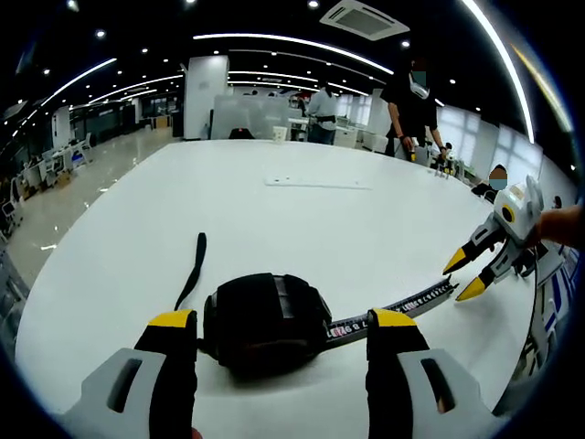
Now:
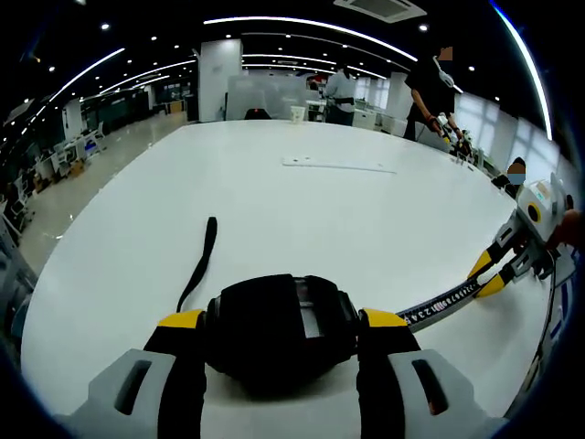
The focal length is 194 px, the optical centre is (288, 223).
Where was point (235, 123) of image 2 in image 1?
[220, 142]
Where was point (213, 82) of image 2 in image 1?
[199, 98]
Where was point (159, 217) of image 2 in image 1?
[151, 231]
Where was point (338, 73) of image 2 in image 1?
[320, 91]
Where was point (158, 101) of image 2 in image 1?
[144, 115]
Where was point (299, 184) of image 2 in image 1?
[280, 202]
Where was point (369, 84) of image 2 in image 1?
[351, 101]
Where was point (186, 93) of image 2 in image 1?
[171, 109]
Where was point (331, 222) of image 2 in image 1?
[309, 237]
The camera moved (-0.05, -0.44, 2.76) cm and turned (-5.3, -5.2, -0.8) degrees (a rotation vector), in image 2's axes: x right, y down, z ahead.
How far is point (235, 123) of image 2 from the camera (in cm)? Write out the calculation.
In image 1: (220, 142)
Lens distortion: too large to triangulate
Depth ~ 81.3 cm
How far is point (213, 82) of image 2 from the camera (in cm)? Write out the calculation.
In image 1: (199, 98)
Lens distortion: too large to triangulate
Depth ~ 406.6 cm
